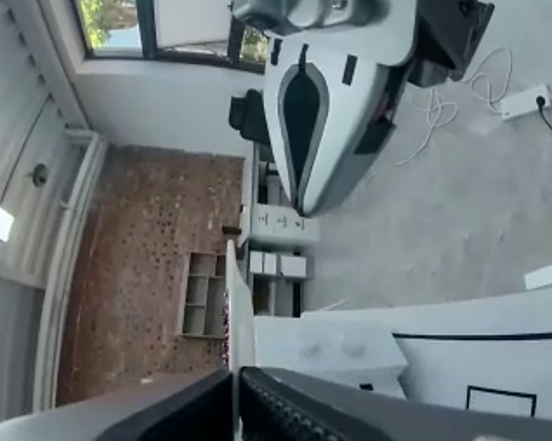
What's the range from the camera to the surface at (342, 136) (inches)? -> 4.7 inches
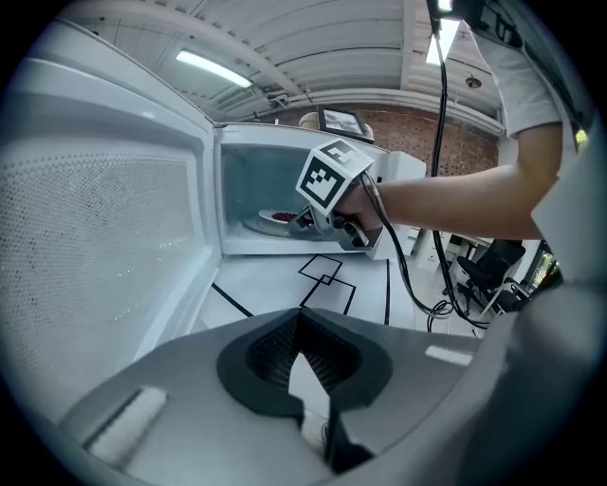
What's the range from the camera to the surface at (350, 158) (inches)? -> 6.3 inches
